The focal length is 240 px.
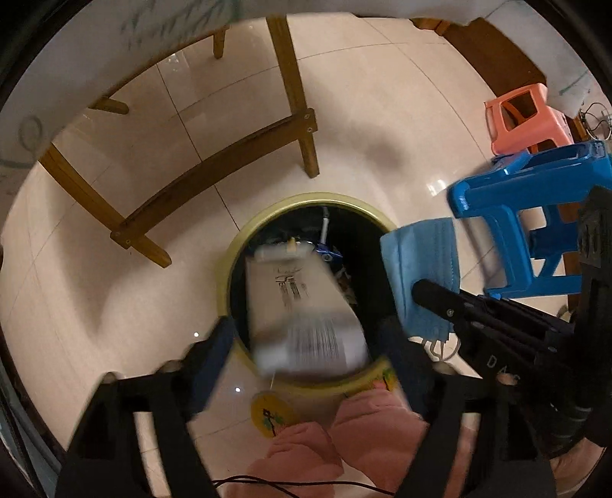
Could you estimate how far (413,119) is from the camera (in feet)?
1.75

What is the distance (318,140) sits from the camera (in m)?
0.51

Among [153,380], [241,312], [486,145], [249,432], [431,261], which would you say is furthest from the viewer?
[486,145]

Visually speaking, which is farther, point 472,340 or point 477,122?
point 477,122

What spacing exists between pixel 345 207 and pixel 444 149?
1.713 feet

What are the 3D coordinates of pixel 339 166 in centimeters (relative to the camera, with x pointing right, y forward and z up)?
(8.0, 51.1, 21.3)

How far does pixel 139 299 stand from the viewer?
464 mm

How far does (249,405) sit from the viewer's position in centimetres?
48.8

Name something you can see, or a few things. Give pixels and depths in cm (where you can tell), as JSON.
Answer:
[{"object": "blurred silver carton", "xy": [302, 306]}, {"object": "round yellow-rimmed bin", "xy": [230, 260], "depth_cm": 24.3}]

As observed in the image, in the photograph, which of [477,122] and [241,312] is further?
[477,122]

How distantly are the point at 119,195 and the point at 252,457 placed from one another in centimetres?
80.7

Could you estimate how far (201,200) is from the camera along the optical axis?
1.582 feet

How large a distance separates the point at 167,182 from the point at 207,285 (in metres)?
0.27

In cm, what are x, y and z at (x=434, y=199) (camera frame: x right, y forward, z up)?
(34.0, 53.6, 15.7)

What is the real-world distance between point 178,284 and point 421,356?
51.7 cm

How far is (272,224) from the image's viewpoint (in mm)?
287

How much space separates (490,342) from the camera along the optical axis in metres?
0.07

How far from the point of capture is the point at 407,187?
528 mm
